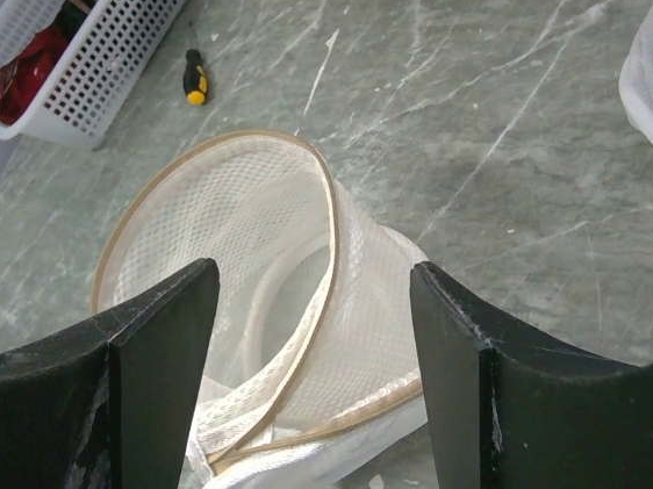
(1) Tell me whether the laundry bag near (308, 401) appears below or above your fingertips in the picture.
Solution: below
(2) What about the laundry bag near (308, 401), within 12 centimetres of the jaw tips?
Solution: yes
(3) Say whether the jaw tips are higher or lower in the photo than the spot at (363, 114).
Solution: lower
